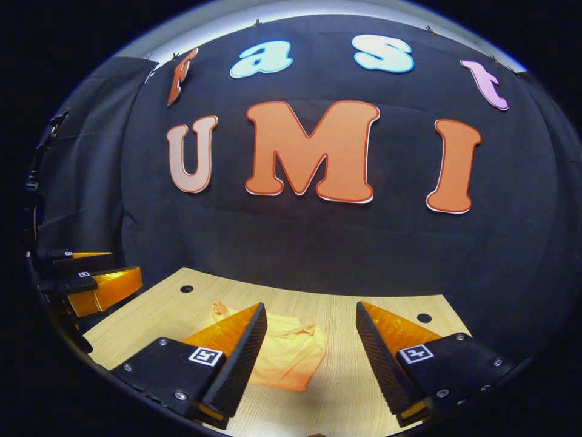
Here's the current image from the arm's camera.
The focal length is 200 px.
camera-to-spot at pixel [325, 148] minus camera-to-shirt at [290, 358]?
Answer:
about 139 millimeters
Quick one: depth of the spot at pixel [172, 195]?
Answer:
about 659 millimeters
Please estimate how far the spot at pixel [159, 321] lies from the shirt at [290, 358].
Answer:
about 398 millimeters
Does the spot at pixel [313, 331] appear closer to the camera than the spot at pixel [208, 227] in this picture?
Answer:
yes
What's the camera's distance to the spot at pixel [412, 246]?
Answer:
about 500 millimeters
What is the Euclidean distance between the spot at pixel [208, 227] and the spot at pixel [172, 195]?
Answer:
about 221 millimeters
